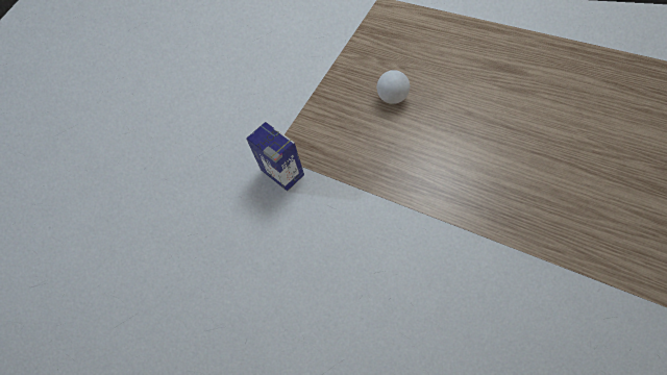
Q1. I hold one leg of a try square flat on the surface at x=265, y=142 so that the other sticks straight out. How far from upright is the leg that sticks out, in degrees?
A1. about 0 degrees

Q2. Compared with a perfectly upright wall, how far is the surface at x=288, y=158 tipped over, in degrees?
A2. about 0 degrees

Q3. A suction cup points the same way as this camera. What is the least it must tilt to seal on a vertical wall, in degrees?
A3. about 59 degrees

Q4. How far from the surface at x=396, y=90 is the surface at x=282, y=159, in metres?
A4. about 0.164 meters

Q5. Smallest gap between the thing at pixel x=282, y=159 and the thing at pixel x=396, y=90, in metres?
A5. about 0.133 meters

